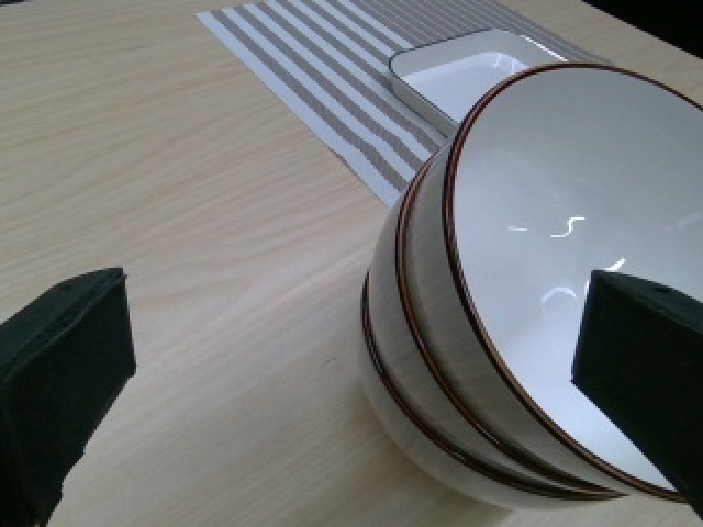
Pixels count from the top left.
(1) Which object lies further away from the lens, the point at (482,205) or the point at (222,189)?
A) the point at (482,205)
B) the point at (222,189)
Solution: B
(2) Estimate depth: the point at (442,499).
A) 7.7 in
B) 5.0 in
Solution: A
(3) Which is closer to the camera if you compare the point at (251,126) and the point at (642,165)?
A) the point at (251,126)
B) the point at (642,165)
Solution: B
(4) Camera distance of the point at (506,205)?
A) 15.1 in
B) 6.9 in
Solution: B
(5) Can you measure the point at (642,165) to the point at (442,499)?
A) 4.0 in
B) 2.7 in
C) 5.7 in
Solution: C
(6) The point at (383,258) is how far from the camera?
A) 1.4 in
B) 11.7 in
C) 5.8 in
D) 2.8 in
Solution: C
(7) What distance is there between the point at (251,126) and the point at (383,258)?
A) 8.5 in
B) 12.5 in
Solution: A
